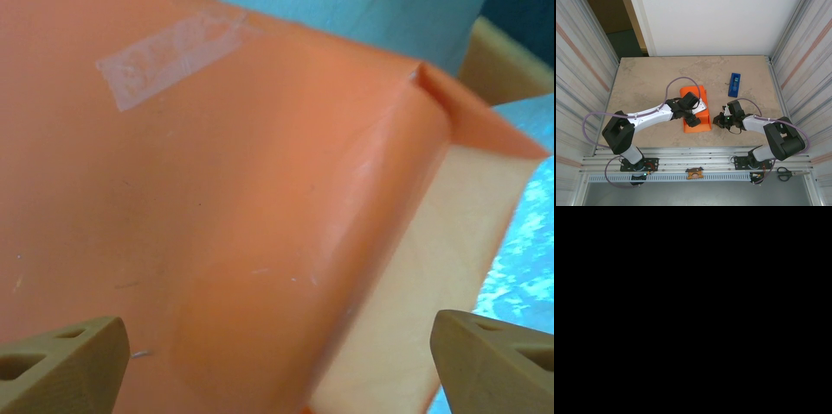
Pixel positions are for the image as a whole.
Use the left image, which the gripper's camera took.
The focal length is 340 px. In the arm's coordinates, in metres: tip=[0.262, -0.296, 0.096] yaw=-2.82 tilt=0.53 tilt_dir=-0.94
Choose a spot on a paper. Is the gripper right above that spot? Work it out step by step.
Paper: pixel (226, 217)
Where the gripper would land: (280, 319)
Offset right in the image ≈ -0.017 m
Offset up in the image ≈ 0.031 m
Image right, in the arm's axes = (cos(yaw), sin(yaw)) = (cos(-2.82), sin(-2.82)) = (-0.949, -0.316)
Image up, in the arm's axes = (-sin(yaw), cos(yaw)) = (0.316, -0.949)
Move = offset right × image right + offset up × image up = -0.017 × (-0.949, -0.316) + 0.031 × (0.316, -0.949) = (0.026, -0.024) m
New position = tip + move = (0.262, -0.296) + (0.026, -0.024) = (0.288, -0.320) m
Length of the move = √(0.026² + (-0.024)²) = 0.035 m
Lined up (within 0.02 m)? 0.035 ≥ 0.02, so no
